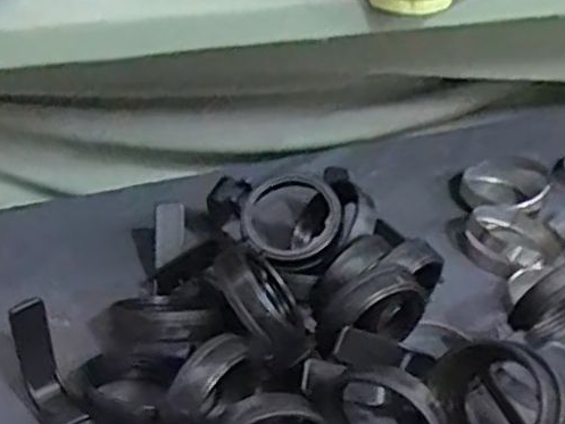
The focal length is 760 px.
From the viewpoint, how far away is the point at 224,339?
42.8 cm

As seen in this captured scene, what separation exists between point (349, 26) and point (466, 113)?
367 millimetres

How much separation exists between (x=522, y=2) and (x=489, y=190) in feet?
0.59

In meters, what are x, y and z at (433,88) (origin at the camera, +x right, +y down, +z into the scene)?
(0.153, -0.124, 0.840)

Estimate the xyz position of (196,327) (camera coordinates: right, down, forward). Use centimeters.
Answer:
(-5.5, 7.4, 47.3)

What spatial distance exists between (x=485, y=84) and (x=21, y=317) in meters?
0.60

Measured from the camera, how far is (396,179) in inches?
28.72

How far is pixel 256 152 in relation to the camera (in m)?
0.78

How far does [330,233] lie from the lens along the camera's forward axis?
53.3 cm

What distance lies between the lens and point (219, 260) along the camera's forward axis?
1.578 feet

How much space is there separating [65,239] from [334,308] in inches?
10.94

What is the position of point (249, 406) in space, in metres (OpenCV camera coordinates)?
(-0.018, 0.105, 0.399)

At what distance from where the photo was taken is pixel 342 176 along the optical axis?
0.59 meters

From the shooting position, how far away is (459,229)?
665 mm

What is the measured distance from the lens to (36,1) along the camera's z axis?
1.808ft

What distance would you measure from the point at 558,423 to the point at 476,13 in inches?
12.12

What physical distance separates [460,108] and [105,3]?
46.4cm

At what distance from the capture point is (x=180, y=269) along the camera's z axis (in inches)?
21.61
